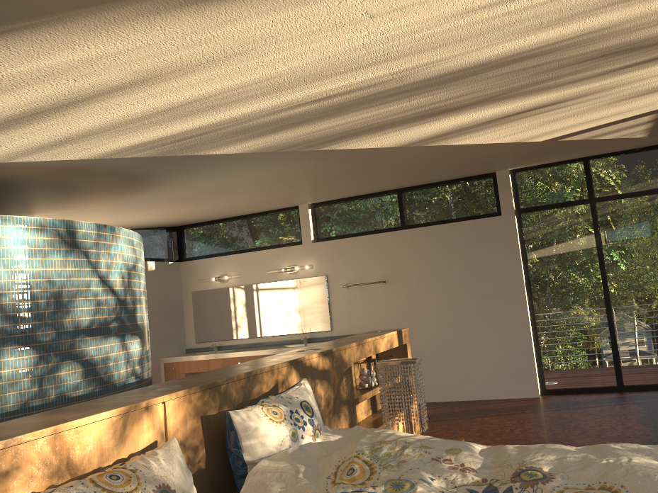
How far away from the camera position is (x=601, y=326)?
6.46 meters

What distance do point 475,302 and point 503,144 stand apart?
2903 millimetres

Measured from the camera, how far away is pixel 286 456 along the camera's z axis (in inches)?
91.4

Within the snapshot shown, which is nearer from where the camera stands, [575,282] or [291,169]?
[291,169]

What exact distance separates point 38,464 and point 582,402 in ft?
18.1

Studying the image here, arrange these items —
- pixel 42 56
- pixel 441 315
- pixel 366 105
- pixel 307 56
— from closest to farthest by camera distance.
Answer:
1. pixel 42 56
2. pixel 307 56
3. pixel 366 105
4. pixel 441 315

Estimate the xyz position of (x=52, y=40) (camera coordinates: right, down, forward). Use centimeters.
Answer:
(-79, -59, 181)

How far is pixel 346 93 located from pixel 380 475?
5.14ft

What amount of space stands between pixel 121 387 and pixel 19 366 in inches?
23.4

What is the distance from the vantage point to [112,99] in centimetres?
226

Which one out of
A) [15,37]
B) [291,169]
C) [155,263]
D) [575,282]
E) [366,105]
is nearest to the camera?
[15,37]

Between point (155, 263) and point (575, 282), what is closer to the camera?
point (575, 282)

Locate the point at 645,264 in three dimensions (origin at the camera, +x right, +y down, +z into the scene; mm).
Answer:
(3262, 188, 6313)

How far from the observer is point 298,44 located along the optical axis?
2179 millimetres

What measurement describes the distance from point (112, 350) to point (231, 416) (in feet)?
3.47

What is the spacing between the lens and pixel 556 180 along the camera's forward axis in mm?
6698

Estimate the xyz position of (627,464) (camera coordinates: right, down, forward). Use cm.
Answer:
(95, 69, 197)

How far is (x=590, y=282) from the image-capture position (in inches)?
257

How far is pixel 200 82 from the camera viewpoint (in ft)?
7.52

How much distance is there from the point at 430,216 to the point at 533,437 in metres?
2.99

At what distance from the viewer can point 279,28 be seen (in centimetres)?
204

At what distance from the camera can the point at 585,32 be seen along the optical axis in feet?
8.81

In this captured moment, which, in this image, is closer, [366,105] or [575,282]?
[366,105]
